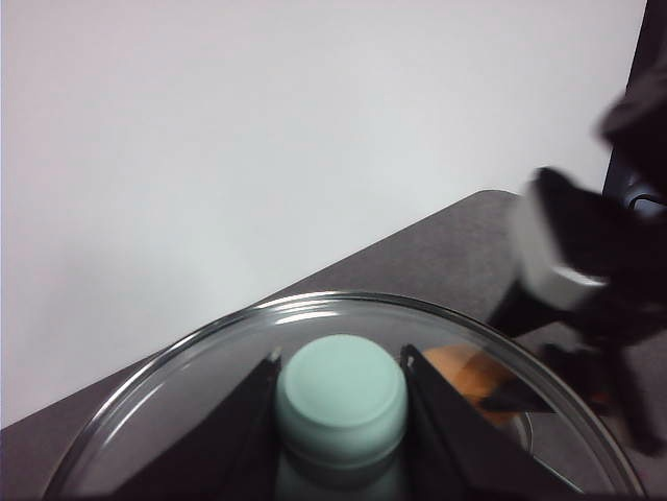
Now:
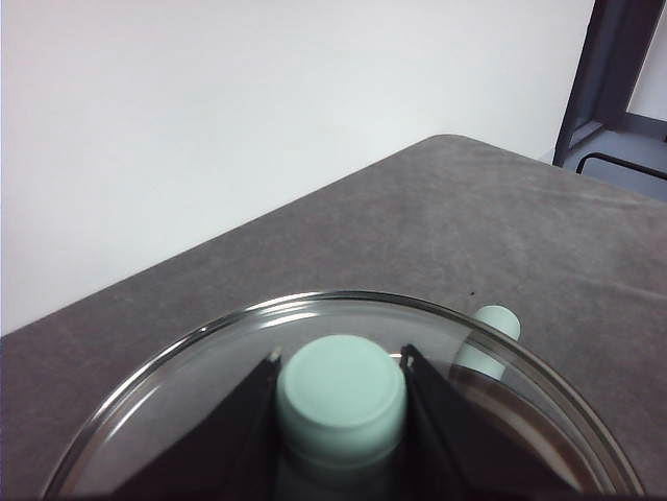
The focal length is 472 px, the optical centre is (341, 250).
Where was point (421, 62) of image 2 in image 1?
[466, 137]
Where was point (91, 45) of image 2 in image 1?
[242, 157]
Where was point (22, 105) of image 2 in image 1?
[202, 197]
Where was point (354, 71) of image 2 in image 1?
[412, 150]
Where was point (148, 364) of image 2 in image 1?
moved
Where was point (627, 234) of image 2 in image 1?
hidden
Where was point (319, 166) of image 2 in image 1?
[384, 221]
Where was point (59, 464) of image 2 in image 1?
on the gripper
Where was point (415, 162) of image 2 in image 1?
[462, 214]
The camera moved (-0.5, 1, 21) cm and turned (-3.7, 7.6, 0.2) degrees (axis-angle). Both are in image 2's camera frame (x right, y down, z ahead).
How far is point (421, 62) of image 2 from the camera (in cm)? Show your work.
In image 1: (466, 137)
Lens distortion: small
Without the rotation = (466, 137) rotated by (3.7, -7.6, -0.2) degrees = (402, 107)
Shift in y = 107 - 62 = 45 px
Pixels from centre = 107 - 250 = -143 px
Depth = (focal length * move down - pixels from centre * move ahead) / shift = (472 * 1 - (-143) * 21) / 45 = (472 - (-3003)) / 45 = 3475 / 45 = 77.2 cm
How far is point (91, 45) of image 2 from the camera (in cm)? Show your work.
In image 1: (242, 157)
Lens distortion: small
Without the rotation = (242, 157) rotated by (3.7, -7.6, -0.2) degrees = (172, 121)
Shift in x = 172 - 91 = 81 px
Pixels from centre = 172 - 341 = -169 px
Depth = (focal length * move right - pixels from centre * move ahead) / shift = (472 * (-0.5) - (-169) * 21) / 81 = (-236 - (-3549)) / 81 = 3313 / 81 = 40.9 cm
